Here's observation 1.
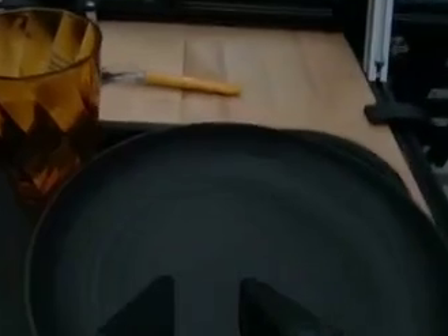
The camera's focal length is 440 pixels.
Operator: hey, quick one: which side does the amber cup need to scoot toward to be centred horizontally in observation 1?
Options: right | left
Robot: right
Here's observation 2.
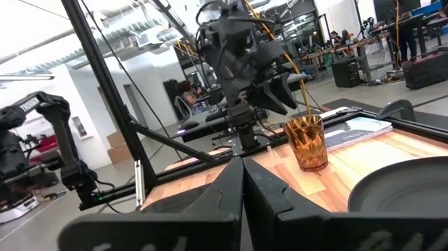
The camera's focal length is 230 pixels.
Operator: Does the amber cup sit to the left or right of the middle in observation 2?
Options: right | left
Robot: right
